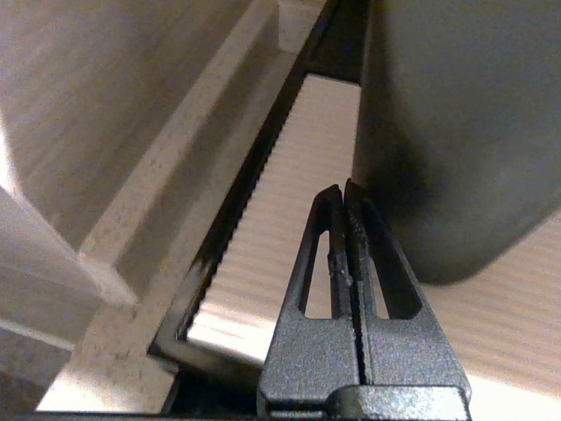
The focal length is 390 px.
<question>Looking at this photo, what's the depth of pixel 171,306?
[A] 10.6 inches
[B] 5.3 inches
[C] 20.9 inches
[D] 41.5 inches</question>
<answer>[B] 5.3 inches</answer>
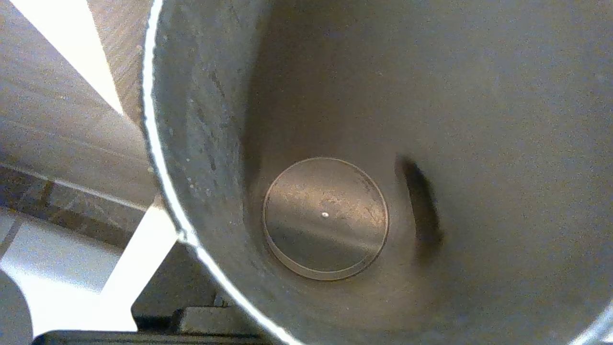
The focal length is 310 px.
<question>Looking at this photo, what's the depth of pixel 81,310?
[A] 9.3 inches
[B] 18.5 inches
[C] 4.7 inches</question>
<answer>[B] 18.5 inches</answer>
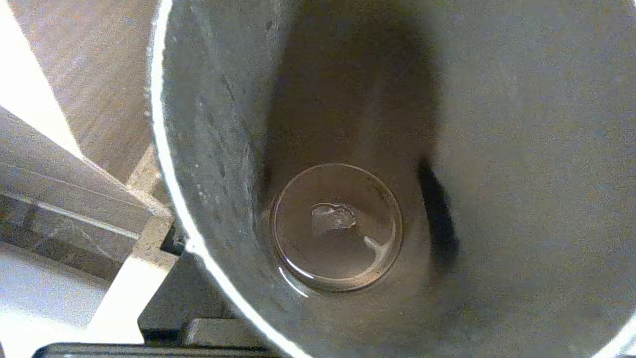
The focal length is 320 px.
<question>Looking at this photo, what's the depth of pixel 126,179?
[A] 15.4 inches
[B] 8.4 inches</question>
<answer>[B] 8.4 inches</answer>
